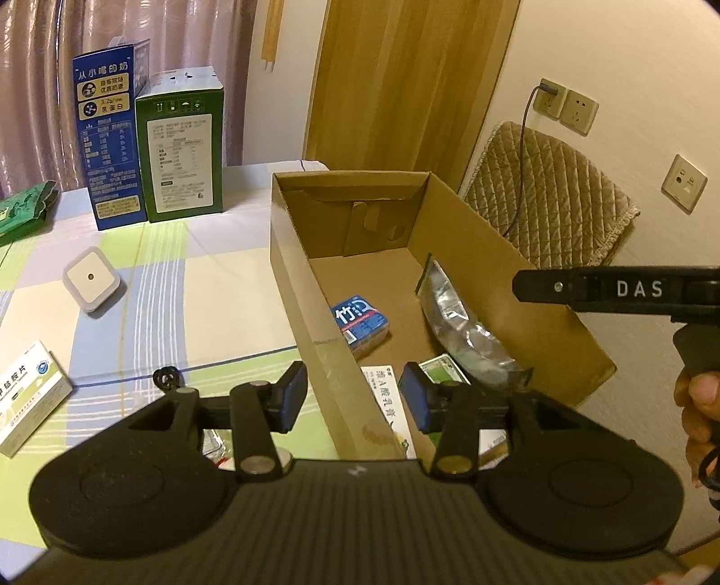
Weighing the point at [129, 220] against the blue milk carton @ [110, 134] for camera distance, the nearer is the blue milk carton @ [110, 134].
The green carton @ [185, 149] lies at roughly 39.9 cm from the camera.
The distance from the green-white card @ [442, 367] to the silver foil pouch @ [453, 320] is 5.0 cm.
